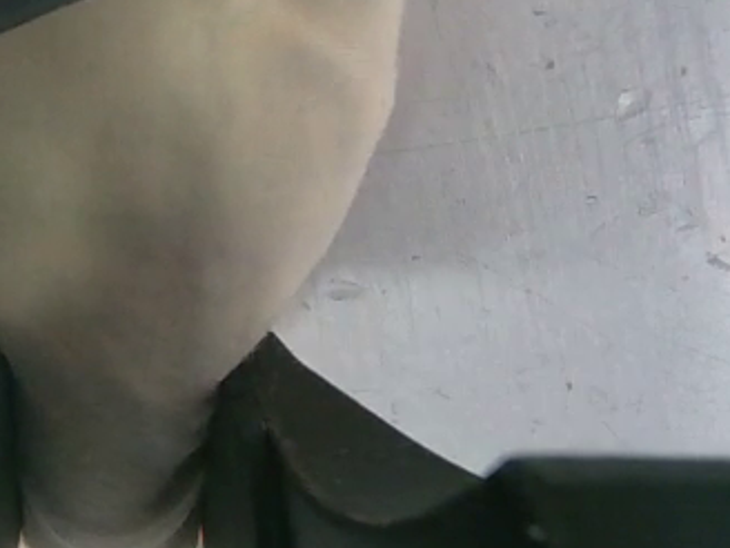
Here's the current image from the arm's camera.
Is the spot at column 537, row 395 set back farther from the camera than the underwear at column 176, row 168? Yes
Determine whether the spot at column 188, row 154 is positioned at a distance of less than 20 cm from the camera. Yes
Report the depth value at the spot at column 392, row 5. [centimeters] It's 9.0 cm away.
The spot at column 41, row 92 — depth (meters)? It's 0.084 m away.
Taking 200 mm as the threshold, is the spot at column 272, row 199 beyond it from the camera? No
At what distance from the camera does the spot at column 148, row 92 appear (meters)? I'd say 0.082 m.
